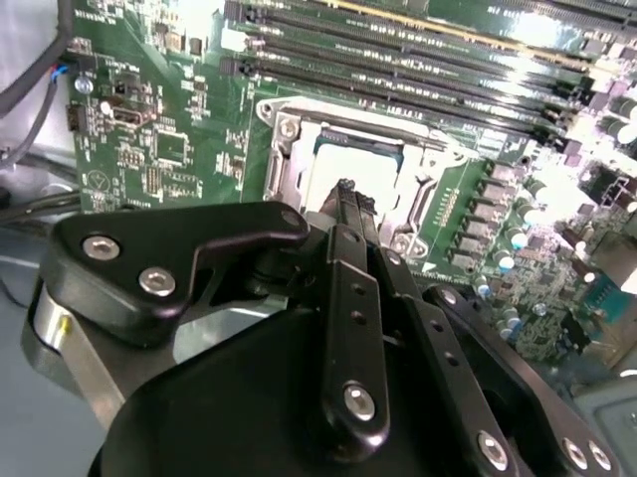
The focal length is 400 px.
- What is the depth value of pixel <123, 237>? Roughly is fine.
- 8 centimetres.
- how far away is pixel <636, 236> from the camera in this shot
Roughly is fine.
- 19 centimetres.
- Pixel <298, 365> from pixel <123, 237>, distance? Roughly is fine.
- 4 centimetres.
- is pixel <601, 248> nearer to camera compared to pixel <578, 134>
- No.
